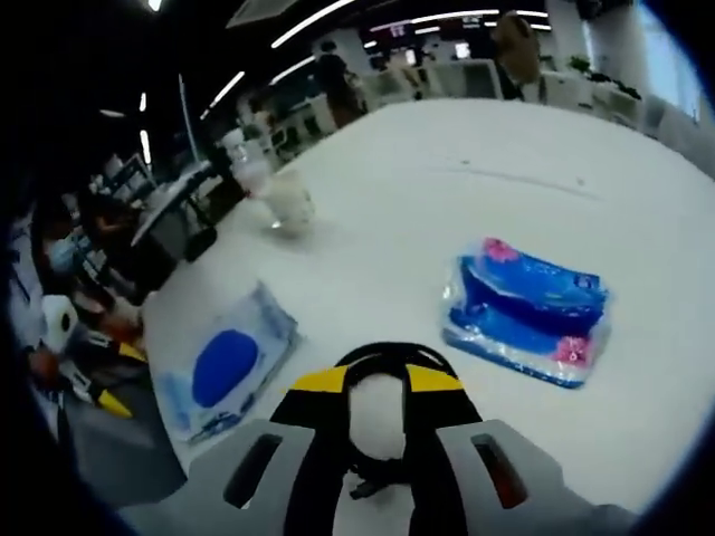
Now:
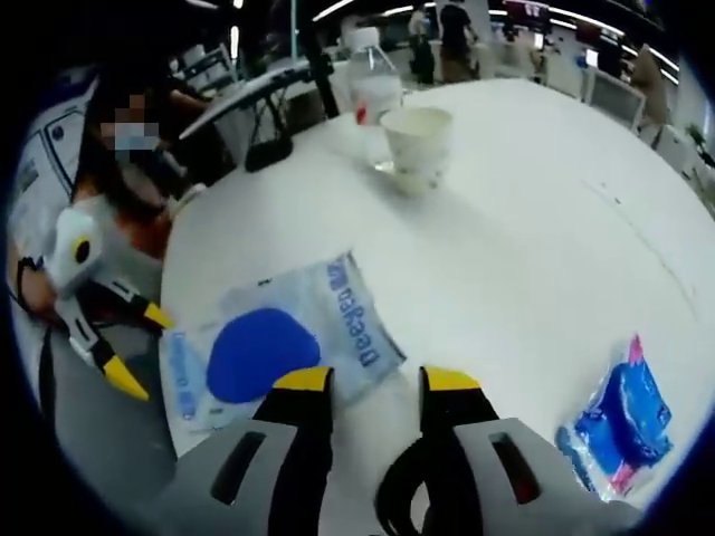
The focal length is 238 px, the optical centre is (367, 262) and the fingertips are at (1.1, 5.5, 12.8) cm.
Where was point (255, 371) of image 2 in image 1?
[223, 375]
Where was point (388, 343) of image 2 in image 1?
[287, 318]
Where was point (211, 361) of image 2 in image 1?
[194, 381]
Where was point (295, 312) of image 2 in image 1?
[240, 326]
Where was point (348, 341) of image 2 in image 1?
[270, 330]
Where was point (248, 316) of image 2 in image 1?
[213, 341]
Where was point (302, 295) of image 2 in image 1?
[242, 315]
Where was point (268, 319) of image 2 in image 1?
[225, 338]
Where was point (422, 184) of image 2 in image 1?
[298, 224]
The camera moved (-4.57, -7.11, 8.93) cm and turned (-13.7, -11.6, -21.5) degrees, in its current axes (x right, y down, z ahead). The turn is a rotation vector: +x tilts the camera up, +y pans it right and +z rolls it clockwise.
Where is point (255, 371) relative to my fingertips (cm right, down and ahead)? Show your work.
Match in image 1: (223, 375)
Lens distortion: large, but it mostly cancels out here
Without the rotation = (223, 375) rotated by (13.7, 11.6, 21.5) degrees = (271, 263)
Parallax in y = 263 - 371 = -108 px
Pixels from centre = 263 - 262 = 1 px
Depth = (focal length * move down - pixels from centre * move ahead) / parallax = (238 * (-7.11) - 1 * 8.93) / (-108) = (-1692.18 - 8.93) / (-108) = -1701.11 / (-108) = 15.8 cm
Right of the camera ~ -8.9 cm
Down from the camera ~ 8.6 cm
Offset = (right, down, depth) - fingertips = (-8.9, 8.6, 15.8) - (1.1, 5.5, 12.8) = (-10.0, 3.1, 3.0) cm
Is that point where the fingertips would close? no
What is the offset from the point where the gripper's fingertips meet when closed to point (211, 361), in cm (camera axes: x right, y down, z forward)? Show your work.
Match in image 1: (194, 381)
Lens distortion: large, but it mostly cancels out here
Without the rotation = (194, 381) rotated by (13.7, 11.6, 21.5) degrees = (249, 258)
Parallax in y = 258 - 361 = -103 px
Pixels from centre = 258 - 262 = -4 px
Depth = (focal length * move down - pixels from centre * move ahead) / parallax = (238 * (-7.11) - (-4) * 8.93) / (-103) = (-1692.18 - (-35.72)) / (-103) = -1656.46 / (-103) = 16.1 cm
Right of the camera ~ -13.5 cm
Down from the camera ~ 8.7 cm
Offset = (right, down, depth) - fingertips = (-13.5, 8.7, 16.1) - (1.1, 5.5, 12.8) = (-14.6, 3.2, 3.3) cm
Is that point where the fingertips would close? no
